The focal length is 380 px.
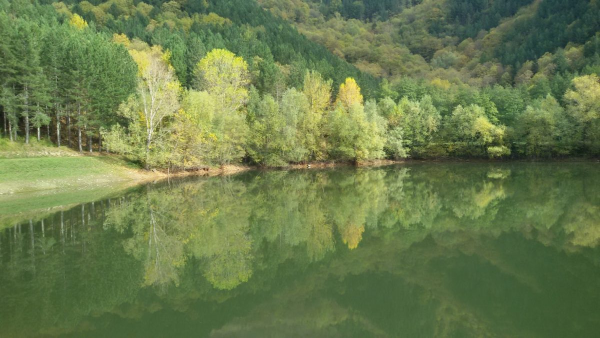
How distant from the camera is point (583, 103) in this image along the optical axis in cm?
6206

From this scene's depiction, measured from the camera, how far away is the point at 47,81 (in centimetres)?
4259

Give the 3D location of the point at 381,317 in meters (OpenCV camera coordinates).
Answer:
(2.03, 3.68, 9.52)

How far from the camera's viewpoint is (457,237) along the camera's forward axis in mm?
16328

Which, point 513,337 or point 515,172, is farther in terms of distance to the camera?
point 515,172

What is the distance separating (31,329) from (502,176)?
44675 millimetres

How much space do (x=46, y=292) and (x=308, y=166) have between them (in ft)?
174

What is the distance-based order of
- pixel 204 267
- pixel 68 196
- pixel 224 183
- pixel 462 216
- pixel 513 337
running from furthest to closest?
pixel 224 183, pixel 68 196, pixel 462 216, pixel 204 267, pixel 513 337

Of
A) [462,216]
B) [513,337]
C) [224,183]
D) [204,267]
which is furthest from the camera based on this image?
[224,183]

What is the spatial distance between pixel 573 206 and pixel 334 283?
18207 millimetres

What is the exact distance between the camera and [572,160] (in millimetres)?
63562

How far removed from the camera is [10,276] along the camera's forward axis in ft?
40.0

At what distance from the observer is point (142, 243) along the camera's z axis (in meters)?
16.2

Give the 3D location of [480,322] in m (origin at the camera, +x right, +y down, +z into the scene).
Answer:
(4.21, 3.58, 8.96)

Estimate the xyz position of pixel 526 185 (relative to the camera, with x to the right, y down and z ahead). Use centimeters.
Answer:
(1968, 144, 3341)

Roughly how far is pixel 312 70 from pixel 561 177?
157ft

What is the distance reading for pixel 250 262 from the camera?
13.6 m

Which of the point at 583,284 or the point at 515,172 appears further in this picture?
the point at 515,172

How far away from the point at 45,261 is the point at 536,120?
72223mm

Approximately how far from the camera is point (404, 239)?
16.4 meters

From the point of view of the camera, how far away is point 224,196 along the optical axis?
29406 millimetres

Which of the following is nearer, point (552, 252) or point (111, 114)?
point (552, 252)

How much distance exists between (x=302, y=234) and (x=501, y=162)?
200 ft
